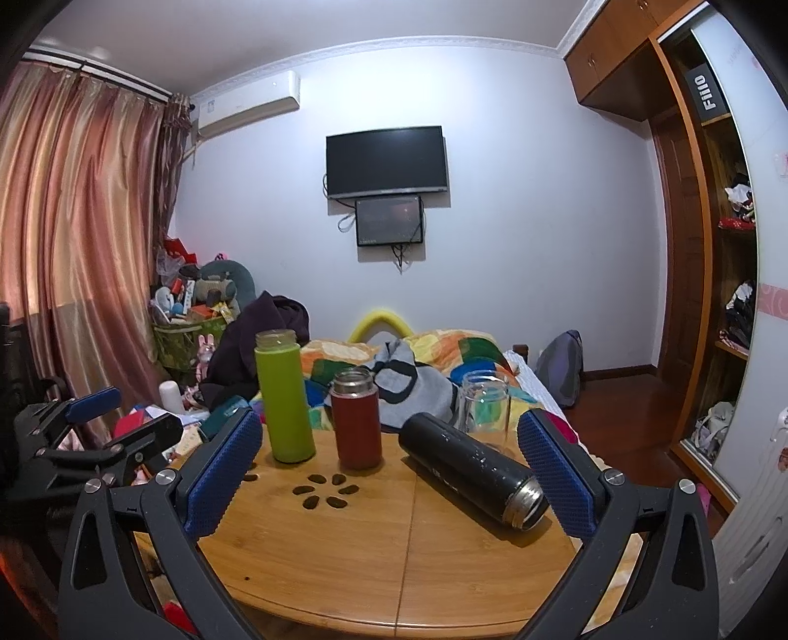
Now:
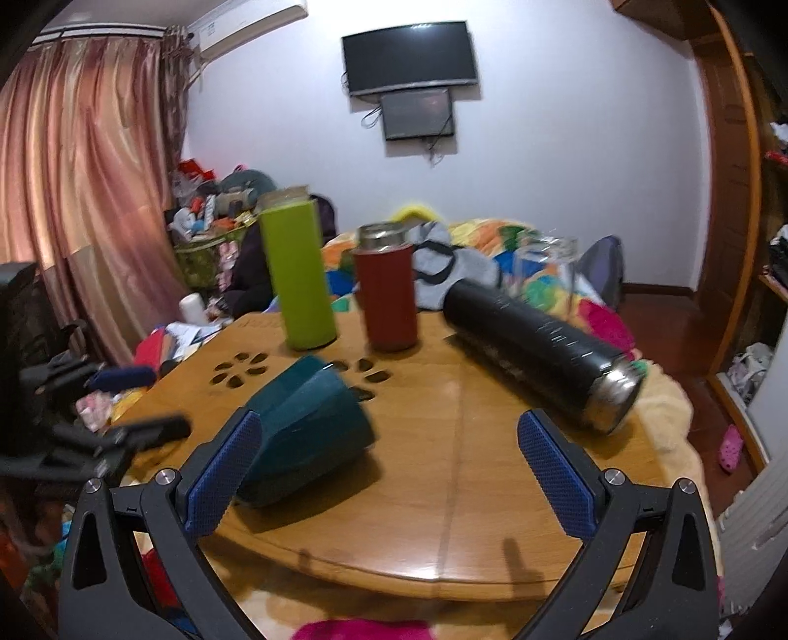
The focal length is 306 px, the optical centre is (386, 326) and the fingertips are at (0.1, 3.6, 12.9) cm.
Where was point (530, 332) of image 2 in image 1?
[465, 460]
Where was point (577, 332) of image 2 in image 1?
[500, 460]
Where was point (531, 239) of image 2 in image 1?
[474, 379]
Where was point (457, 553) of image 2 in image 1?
[408, 608]
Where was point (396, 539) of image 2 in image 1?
[363, 600]
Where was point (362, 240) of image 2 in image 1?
[340, 387]
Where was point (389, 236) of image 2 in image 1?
[360, 385]
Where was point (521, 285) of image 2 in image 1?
[467, 408]
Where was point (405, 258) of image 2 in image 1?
[372, 401]
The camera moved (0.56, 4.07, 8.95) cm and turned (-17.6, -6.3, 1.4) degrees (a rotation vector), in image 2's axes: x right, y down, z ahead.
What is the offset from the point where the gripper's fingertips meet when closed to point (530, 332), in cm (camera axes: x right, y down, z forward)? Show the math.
In image 1: (465, 460)
Lens distortion: too large to triangulate
Depth by eye ≈ 22.1 cm
Right of the camera ≈ 11.3 cm
Down from the camera ≈ 0.4 cm
Offset = (right, down, depth) − fingertips = (11.3, 0.4, 22.1) − (0.1, 3.6, 12.9) = (11.2, -3.2, 9.2) cm
Is that point where the fingertips would close? no
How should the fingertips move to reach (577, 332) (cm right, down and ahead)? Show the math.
In image 1: (500, 460)
Lens distortion: too large to triangulate
Depth by eye ≈ 19.6 cm
Right of the camera ≈ 14.3 cm
Down from the camera ≈ 0.4 cm
Offset = (right, down, depth) − fingertips = (14.3, 0.4, 19.6) − (0.1, 3.6, 12.9) = (14.2, -3.2, 6.7) cm
Is that point where the fingertips would close? no
